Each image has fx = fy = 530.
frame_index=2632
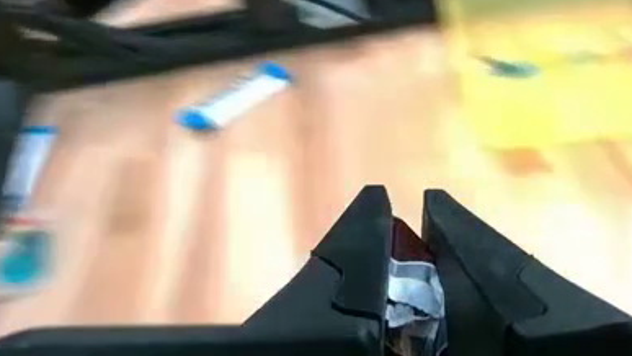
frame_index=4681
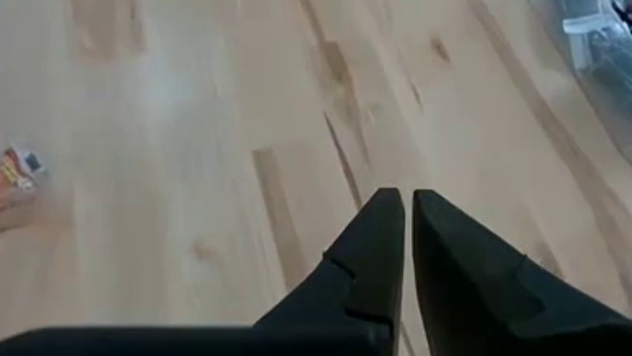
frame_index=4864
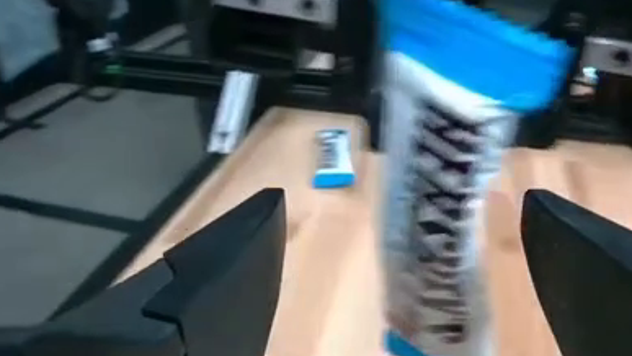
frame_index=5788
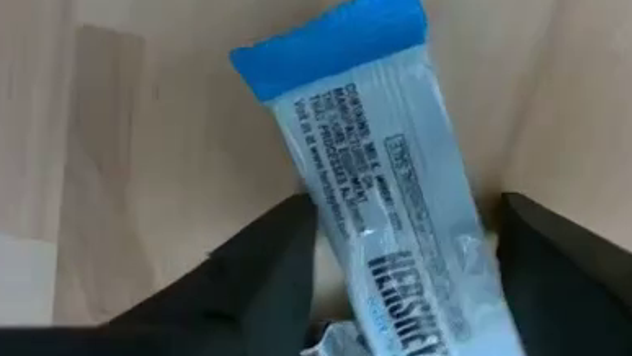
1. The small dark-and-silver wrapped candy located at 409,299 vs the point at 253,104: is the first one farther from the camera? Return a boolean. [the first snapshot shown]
False
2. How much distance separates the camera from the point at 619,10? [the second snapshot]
32.3 cm.
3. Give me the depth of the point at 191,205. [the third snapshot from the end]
26.8 cm.
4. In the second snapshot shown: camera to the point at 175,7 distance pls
33.0 cm.
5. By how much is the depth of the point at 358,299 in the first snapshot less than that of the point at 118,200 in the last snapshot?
4.2 cm.
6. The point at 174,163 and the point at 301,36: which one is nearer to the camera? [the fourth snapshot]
The point at 301,36.
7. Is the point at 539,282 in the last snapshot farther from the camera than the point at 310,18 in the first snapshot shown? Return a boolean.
False
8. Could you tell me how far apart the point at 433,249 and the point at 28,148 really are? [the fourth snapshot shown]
7.8 cm.
